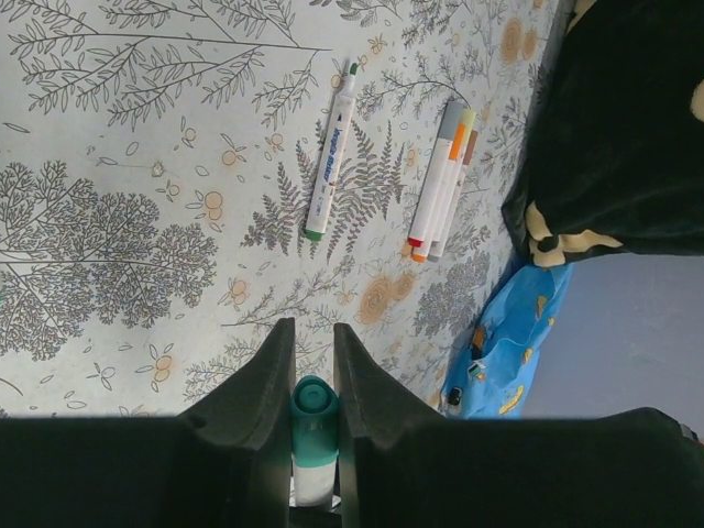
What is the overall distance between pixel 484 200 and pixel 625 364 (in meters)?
0.368

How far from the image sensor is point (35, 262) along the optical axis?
193 mm

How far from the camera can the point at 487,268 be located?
581 mm

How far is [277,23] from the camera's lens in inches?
9.65

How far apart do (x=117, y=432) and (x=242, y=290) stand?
26.2 centimetres

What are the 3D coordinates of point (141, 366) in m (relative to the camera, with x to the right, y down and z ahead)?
(-0.115, 0.056, 0.250)

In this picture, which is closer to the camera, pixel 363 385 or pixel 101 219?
pixel 363 385

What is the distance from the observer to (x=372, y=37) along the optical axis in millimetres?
303

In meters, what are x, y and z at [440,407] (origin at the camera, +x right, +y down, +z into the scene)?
(0.114, 0.186, 0.617)

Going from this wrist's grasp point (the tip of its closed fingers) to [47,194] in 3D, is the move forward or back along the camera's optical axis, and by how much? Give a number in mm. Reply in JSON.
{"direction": "forward", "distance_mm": 39}

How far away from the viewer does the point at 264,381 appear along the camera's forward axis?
0.093 metres

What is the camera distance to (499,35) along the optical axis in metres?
0.421

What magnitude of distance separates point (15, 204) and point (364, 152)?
217 millimetres

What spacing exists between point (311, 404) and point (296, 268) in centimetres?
21.4

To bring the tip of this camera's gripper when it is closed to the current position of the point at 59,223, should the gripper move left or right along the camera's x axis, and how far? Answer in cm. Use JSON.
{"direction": "left", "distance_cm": 11.5}

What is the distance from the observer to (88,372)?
8.97 inches

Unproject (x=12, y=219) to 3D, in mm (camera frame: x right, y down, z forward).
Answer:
(-136, -18, 181)

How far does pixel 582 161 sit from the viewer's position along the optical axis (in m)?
0.491

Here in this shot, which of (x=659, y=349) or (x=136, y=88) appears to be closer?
(x=136, y=88)

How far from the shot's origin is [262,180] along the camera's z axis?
0.272 m

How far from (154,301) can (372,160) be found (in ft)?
0.595

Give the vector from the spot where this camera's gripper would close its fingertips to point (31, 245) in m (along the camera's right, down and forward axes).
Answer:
(-0.123, -0.028, 0.040)

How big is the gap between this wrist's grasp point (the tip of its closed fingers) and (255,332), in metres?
0.173

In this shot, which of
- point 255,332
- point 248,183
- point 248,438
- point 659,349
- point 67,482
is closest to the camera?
point 67,482

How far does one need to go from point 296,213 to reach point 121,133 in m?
0.123

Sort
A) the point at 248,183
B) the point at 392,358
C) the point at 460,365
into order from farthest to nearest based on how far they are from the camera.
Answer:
the point at 460,365
the point at 392,358
the point at 248,183

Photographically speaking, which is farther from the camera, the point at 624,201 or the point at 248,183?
the point at 624,201
